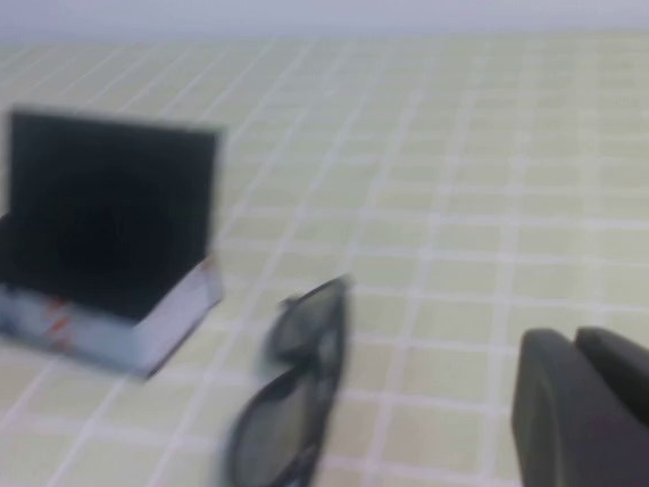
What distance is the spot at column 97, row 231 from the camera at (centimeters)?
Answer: 41.9
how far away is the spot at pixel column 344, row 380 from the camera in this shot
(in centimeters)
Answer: 37.5
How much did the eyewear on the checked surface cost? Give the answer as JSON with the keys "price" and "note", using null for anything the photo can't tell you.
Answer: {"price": null, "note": "The photo can't show what the eyewear cost."}
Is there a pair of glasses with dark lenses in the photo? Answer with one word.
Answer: Yes
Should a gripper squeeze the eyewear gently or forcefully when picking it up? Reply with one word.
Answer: Gently
